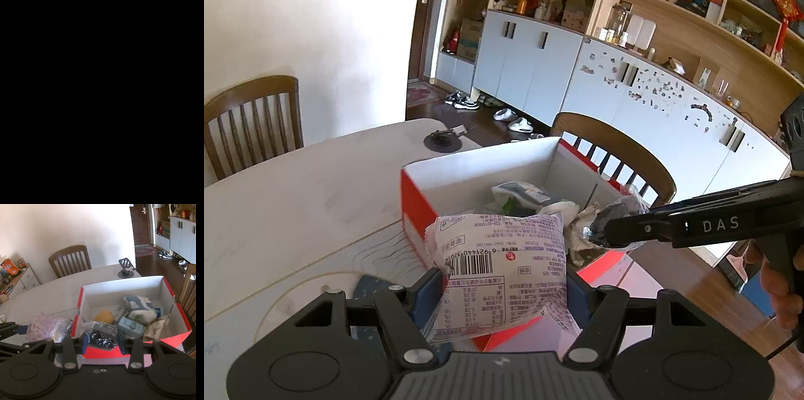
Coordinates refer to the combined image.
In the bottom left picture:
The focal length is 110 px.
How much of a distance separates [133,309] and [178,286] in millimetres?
1634

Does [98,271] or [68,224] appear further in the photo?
[68,224]

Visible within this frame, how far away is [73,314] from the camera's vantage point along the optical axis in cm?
44.5

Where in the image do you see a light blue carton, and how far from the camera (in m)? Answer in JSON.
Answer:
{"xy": [130, 326], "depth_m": 0.300}

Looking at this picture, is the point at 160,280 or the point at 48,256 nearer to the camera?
the point at 160,280

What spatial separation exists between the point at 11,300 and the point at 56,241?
0.771 m

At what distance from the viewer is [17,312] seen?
0.567 metres

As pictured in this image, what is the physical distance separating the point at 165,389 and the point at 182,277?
6.916 feet

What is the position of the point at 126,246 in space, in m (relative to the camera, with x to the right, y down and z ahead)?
(0.321, -0.662, 1.186)

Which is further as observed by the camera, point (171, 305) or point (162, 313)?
point (162, 313)

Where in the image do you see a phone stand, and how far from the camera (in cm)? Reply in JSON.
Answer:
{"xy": [125, 270], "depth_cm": 49.3}

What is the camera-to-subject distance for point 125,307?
393 millimetres

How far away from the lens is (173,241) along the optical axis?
169.4cm

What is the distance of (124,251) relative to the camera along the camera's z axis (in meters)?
1.228

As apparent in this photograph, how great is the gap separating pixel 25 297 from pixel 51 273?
0.740 m

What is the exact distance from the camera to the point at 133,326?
0.300 metres

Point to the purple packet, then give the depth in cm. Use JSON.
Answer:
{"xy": [45, 327], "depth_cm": 16.3}

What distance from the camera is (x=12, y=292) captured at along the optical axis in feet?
2.646

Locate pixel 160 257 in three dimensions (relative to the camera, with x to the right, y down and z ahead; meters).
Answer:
(1.374, -1.011, 2.082)

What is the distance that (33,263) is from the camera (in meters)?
1.169
